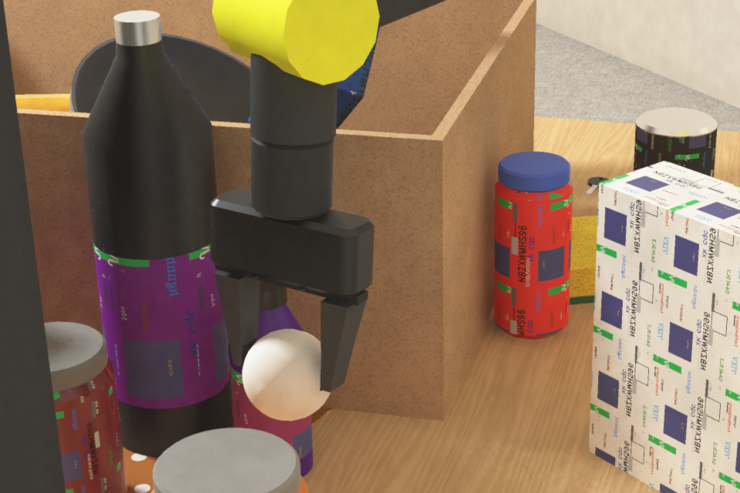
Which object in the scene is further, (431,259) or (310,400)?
(431,259)

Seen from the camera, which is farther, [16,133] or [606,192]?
[606,192]

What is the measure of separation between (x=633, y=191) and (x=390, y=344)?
0.749 ft

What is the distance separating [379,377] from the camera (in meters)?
1.104

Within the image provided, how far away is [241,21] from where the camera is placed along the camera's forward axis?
0.830m

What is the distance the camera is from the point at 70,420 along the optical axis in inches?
37.20

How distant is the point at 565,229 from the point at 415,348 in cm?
18.1

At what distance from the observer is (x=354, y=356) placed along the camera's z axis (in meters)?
1.102

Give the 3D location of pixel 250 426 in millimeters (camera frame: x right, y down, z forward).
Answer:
(-81, 122, 1015)

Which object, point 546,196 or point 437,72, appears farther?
point 437,72

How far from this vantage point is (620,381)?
1.013 metres

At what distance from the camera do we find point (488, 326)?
1.245 meters

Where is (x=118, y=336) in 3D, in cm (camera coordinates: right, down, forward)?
(-17.5, 6.2, 103.8)

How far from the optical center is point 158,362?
1036 millimetres

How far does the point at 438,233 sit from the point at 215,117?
0.305m

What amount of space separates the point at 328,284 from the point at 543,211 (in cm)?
34.4

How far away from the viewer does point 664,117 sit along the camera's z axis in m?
1.384
